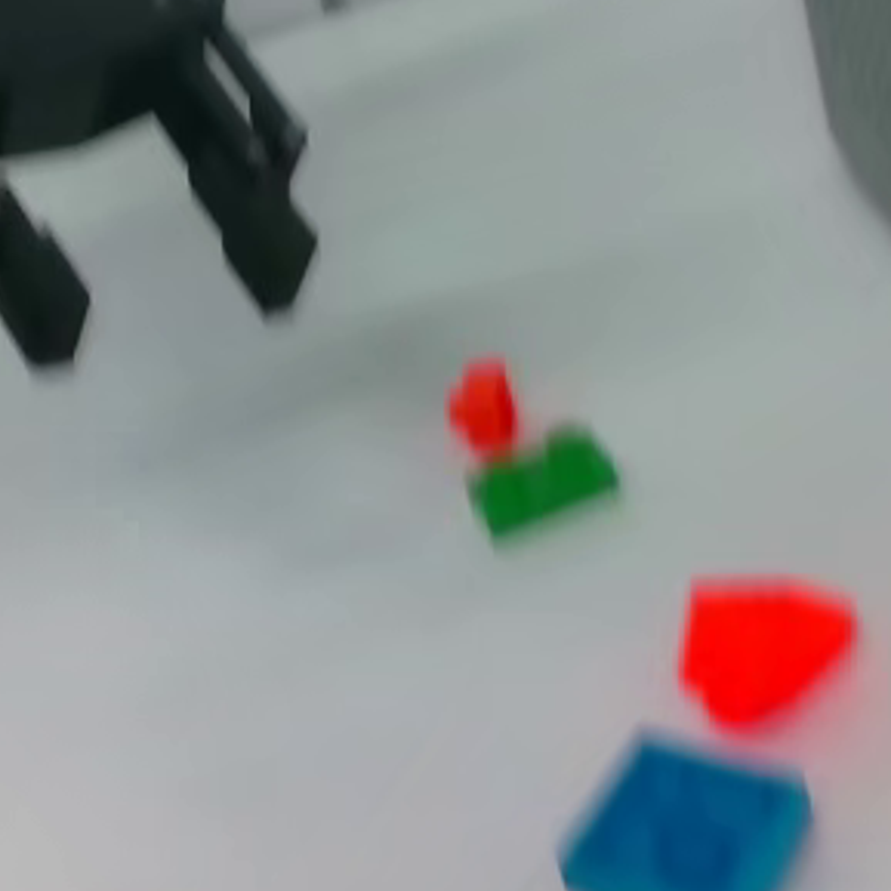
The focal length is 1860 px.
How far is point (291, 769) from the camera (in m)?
0.378
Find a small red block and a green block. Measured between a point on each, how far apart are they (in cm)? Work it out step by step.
Small red block: pixel (766, 639), depth ≈ 35.4 cm
Green block: pixel (541, 485), depth ≈ 42.4 cm
Difference in the image plane ≈ 4.2 cm
Depth difference = 42.4 − 35.4 = 7.0 cm
Distance = √(difference in the image plane² + depth difference²) = √(4.2² + 7.0²) = 8.2 cm
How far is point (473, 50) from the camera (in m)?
0.697
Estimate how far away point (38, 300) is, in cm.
36.9
